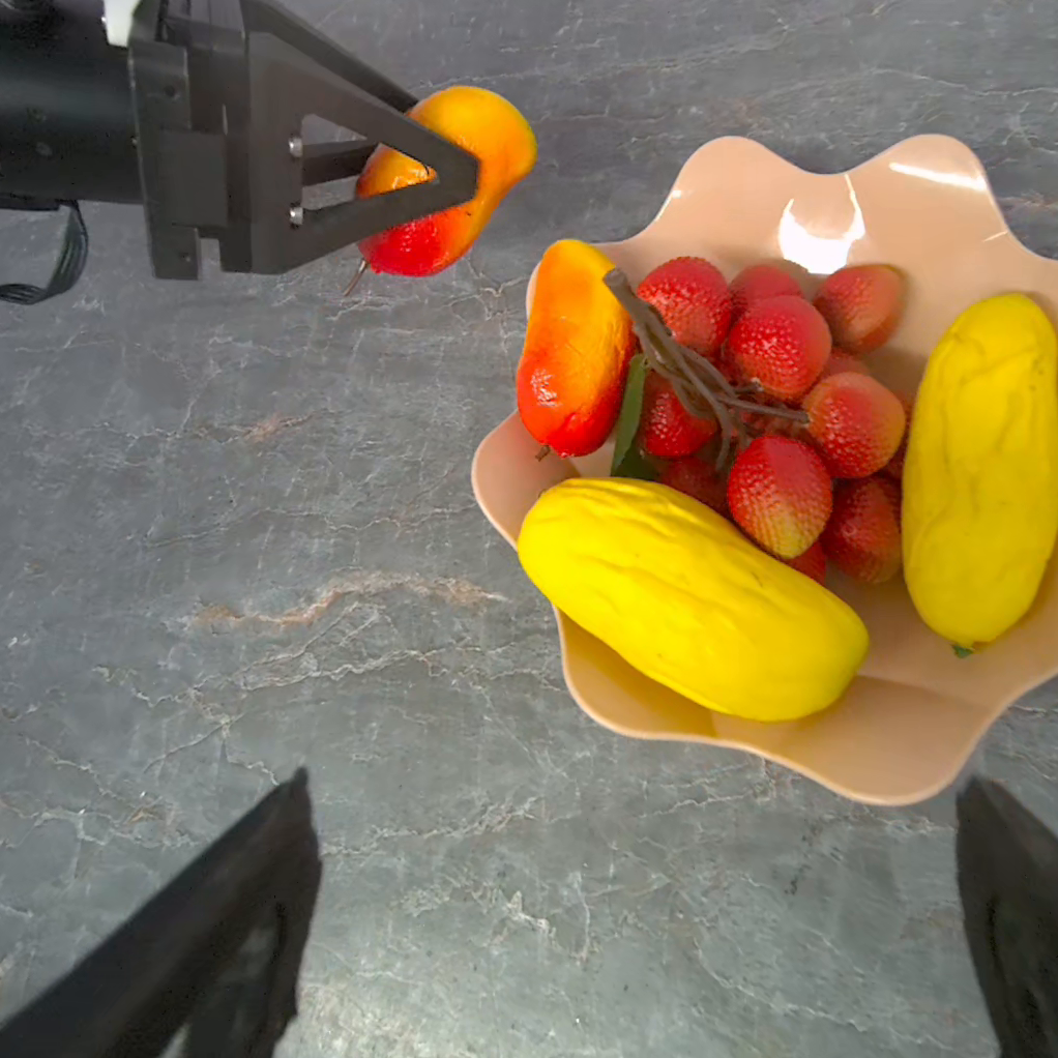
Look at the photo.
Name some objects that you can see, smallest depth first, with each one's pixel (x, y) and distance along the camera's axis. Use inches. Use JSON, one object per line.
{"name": "yellow papaya", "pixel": [657, 576], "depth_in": 8.9}
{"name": "red lychee bunch", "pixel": [805, 454], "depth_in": 9.4}

